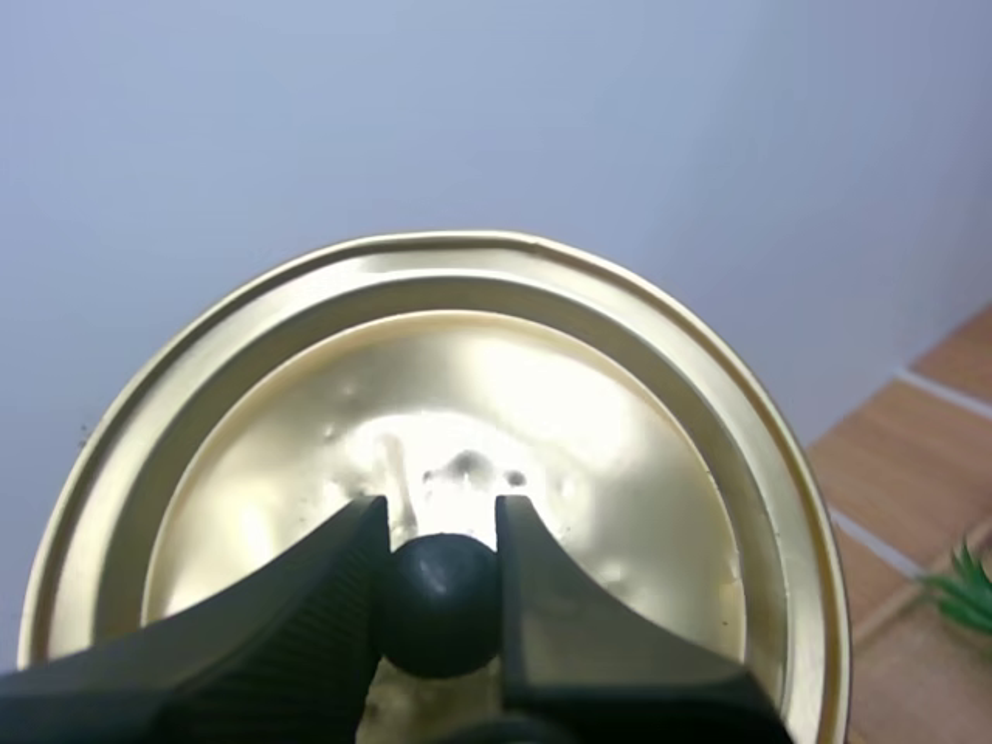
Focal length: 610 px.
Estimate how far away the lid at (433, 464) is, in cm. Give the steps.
Actual span ≈ 16.9 cm
Edge pixels: (96, 431), (822, 504)
Span in pixels = √((822 − 96)² + (504 − 431)²) = 730 px
Depth = focal length × actual span / span in pixels = 610 × 16.9 / 730 = 14.1 cm
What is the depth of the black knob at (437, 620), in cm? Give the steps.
Actual span ≈ 2.6 cm
Edge pixels: (437, 535), (437, 678)
Span in pixels = 678 − 535 = 143 px
Depth = focal length × actual span / span in pixels = 610 × 2.6 / 143 = 11.1 cm
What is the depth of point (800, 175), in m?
0.425
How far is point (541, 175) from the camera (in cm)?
33.3
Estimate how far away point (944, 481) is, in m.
0.459
